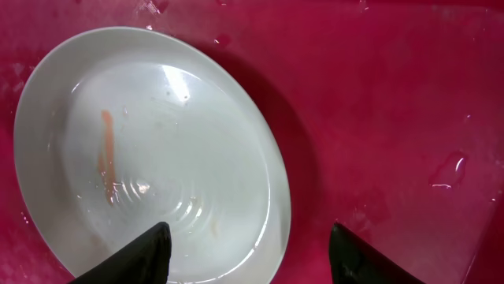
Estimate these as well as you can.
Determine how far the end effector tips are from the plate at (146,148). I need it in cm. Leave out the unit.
9.8

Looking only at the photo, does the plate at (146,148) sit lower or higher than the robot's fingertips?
higher

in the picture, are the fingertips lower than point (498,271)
no

